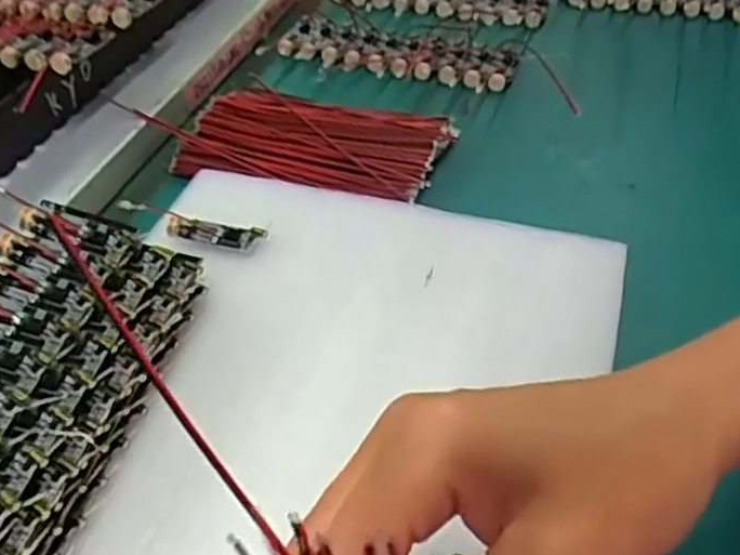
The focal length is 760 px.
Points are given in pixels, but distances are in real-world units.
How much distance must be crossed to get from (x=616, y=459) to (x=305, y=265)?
0.673ft

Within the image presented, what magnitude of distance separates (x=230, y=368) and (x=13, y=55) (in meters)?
0.225

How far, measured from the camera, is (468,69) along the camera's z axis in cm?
47.7

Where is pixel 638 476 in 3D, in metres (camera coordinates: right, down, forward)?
(0.056, 0.042, 0.159)

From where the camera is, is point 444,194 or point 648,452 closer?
point 648,452

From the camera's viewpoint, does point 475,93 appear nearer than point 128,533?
No

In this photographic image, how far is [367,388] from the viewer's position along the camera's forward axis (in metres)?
0.297

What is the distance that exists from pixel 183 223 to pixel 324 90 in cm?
16.4

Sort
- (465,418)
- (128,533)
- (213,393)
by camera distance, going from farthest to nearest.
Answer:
(213,393) → (128,533) → (465,418)

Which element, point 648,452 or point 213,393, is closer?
point 648,452

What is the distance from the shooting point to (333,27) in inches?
20.45

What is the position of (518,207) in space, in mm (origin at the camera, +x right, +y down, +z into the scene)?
(75, -36, 384)

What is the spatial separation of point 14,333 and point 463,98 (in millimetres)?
293

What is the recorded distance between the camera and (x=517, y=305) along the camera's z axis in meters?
0.327

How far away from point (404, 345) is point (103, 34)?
25.3 centimetres

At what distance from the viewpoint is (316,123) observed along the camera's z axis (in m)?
0.416

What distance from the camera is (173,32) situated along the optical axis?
0.501 meters

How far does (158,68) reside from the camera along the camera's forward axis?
47.2 centimetres

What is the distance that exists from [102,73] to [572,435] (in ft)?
1.235

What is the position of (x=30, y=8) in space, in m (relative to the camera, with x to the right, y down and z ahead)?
(-0.199, -0.158, 0.442)

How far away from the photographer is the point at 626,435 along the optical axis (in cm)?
16.3

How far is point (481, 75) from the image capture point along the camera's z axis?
47.0 cm

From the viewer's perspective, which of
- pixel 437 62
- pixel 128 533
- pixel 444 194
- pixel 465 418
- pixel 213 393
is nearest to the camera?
pixel 465 418
